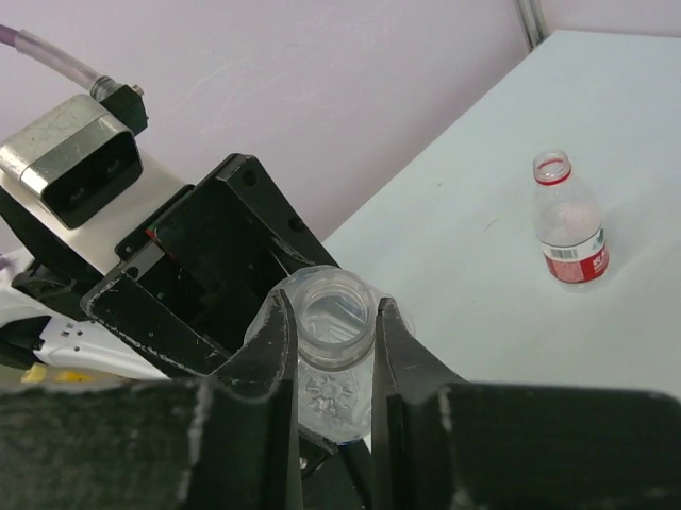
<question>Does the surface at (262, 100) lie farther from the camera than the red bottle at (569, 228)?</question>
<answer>Yes.</answer>
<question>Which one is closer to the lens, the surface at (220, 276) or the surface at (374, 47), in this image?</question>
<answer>The surface at (220, 276).</answer>
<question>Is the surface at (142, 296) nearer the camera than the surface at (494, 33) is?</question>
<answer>Yes.</answer>
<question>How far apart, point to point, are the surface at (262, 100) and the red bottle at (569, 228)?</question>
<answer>19.9 inches.</answer>
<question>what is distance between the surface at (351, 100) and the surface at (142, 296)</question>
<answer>25.3 inches.</answer>
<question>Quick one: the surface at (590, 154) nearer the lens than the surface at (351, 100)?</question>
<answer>Yes.</answer>
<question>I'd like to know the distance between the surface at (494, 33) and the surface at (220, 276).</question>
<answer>31.3 inches.</answer>
